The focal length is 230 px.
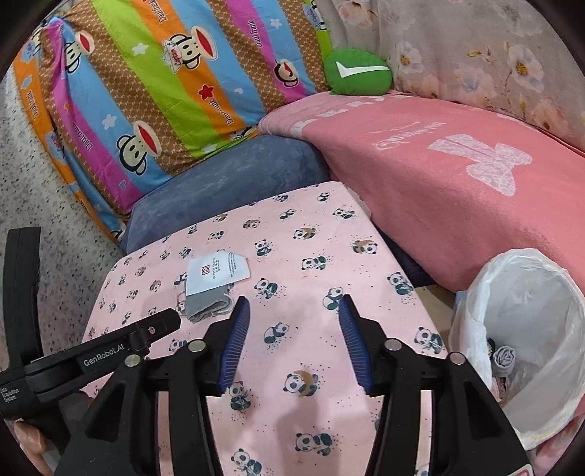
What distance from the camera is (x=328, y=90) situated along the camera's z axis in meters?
1.028

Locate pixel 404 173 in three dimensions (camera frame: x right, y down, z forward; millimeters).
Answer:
(219, -143, 395)

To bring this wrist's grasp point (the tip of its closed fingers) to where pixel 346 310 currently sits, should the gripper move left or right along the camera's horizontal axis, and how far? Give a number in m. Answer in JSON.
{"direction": "right", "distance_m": 0.025}

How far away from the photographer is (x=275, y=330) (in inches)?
10.14

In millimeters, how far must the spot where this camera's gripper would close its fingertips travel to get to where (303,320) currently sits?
137

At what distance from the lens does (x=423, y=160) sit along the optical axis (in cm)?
36.0

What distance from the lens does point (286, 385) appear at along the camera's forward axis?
20.4cm

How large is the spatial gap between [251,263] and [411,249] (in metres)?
0.361

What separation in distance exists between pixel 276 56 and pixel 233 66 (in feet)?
0.717

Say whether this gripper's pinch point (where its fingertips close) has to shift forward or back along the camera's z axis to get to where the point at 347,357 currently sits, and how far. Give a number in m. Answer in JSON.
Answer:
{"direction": "forward", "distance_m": 0.081}

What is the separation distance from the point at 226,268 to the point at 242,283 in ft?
0.109

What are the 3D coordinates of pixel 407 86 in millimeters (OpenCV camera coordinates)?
(568, -794, 817)

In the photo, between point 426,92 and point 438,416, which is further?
point 426,92

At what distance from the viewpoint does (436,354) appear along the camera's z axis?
0.585ft

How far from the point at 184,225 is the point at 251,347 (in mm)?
482

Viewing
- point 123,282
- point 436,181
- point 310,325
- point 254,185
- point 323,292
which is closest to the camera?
point 310,325

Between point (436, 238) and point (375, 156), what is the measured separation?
220 mm

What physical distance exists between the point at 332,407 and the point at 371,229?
256 mm

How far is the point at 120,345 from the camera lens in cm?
8.5

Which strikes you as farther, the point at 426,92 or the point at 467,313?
the point at 426,92

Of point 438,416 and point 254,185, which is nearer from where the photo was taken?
point 438,416

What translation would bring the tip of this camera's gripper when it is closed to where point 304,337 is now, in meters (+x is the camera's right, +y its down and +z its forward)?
(0.011, 0.066, 0.111)

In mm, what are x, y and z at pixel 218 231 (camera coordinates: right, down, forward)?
(-153, -29, 440)

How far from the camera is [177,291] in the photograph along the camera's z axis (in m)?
0.349

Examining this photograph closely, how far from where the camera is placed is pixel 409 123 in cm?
51.5

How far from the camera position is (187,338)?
0.906ft

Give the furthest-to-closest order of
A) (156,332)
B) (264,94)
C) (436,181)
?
(264,94) → (436,181) → (156,332)
